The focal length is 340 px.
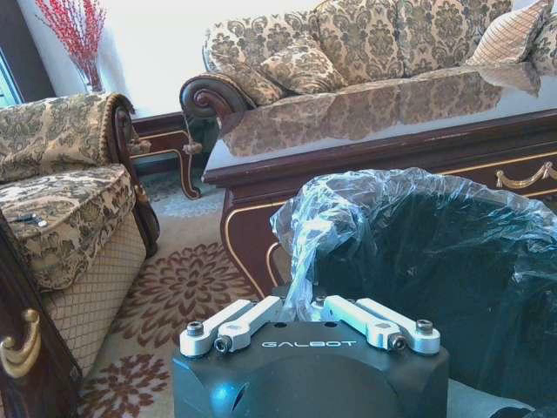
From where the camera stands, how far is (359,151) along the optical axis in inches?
25.63

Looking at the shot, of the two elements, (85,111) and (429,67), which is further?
(429,67)

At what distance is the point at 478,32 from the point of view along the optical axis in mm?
2158

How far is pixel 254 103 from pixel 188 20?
101.4 cm

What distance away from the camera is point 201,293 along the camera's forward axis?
1.140 meters

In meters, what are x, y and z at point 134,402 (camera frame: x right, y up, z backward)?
(-0.337, -0.439, -0.791)

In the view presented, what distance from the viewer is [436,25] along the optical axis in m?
2.135

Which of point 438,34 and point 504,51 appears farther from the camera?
point 438,34

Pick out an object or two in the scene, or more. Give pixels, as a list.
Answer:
- bin liner (348, 209)

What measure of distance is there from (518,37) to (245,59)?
1.525m

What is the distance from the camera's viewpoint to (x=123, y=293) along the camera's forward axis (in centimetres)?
108.4

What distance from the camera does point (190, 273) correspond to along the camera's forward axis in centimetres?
125.6

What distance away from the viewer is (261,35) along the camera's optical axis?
2.103m

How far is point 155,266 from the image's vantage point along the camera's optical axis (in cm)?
134.6

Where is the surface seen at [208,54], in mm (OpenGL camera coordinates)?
(-441, 991, -2113)

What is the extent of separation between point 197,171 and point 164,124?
1.695 feet

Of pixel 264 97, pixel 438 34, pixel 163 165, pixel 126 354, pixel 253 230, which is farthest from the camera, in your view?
pixel 163 165

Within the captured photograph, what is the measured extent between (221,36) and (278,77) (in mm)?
483
